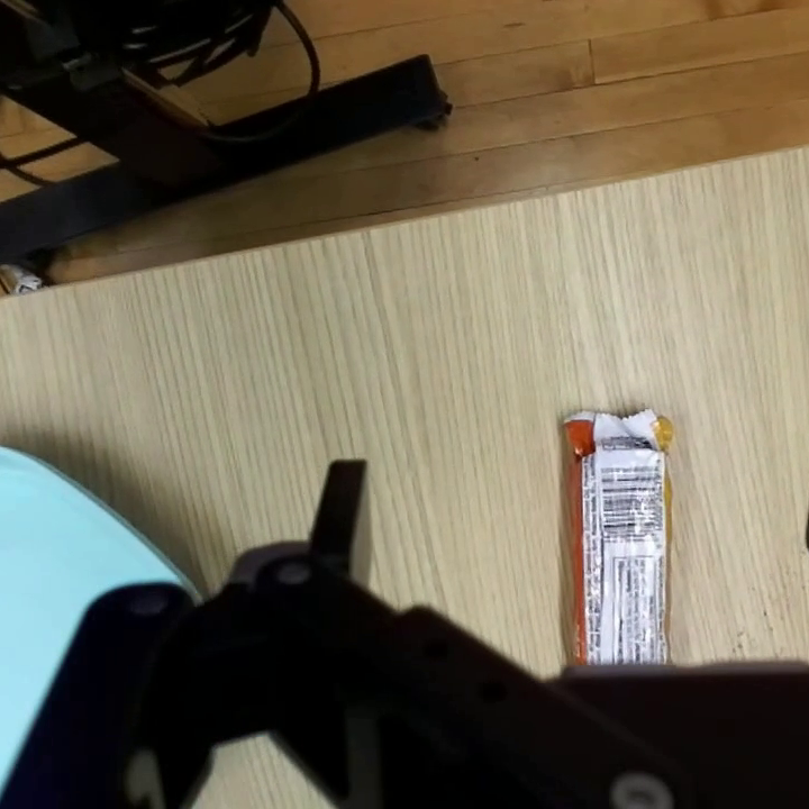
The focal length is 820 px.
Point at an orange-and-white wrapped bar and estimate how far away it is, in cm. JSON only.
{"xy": [625, 541], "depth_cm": 34.4}
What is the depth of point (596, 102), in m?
1.070
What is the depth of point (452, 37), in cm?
107.3
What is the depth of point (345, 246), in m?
0.368
